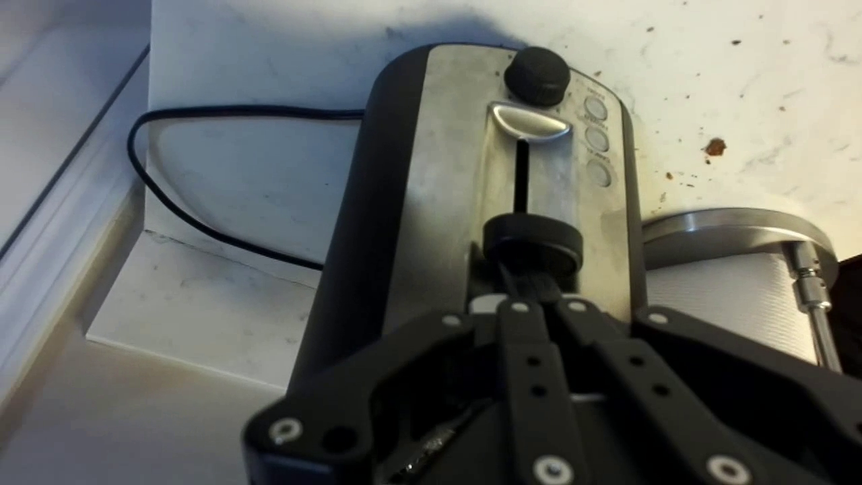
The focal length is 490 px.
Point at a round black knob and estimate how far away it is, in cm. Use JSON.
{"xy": [537, 76], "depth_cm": 21.5}
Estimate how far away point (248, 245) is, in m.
0.467
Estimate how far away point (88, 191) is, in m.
0.477
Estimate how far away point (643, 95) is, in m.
0.272
